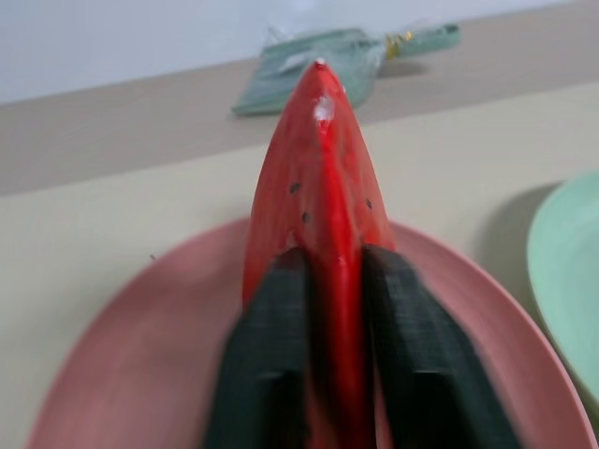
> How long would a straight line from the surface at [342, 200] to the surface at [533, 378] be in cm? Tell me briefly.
roughly 13.0 centimetres
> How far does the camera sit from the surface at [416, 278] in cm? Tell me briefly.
Roughly 7.3 centimetres from the viewpoint.
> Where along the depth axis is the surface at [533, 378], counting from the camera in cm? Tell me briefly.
It's roughly 15.2 centimetres from the lens.
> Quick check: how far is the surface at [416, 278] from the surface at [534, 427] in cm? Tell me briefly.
Looks like 11.7 centimetres.
